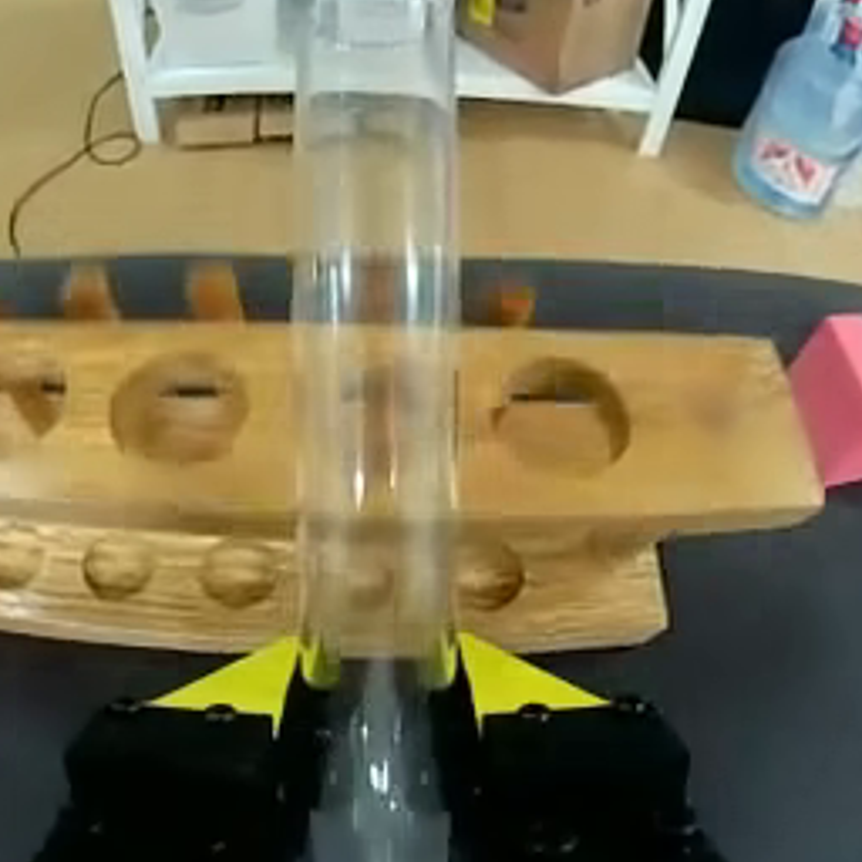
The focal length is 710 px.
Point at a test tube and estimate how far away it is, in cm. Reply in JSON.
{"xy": [375, 62], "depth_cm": 9.6}
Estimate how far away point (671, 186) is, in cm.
147.0
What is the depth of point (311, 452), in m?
0.09
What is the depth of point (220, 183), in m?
1.39
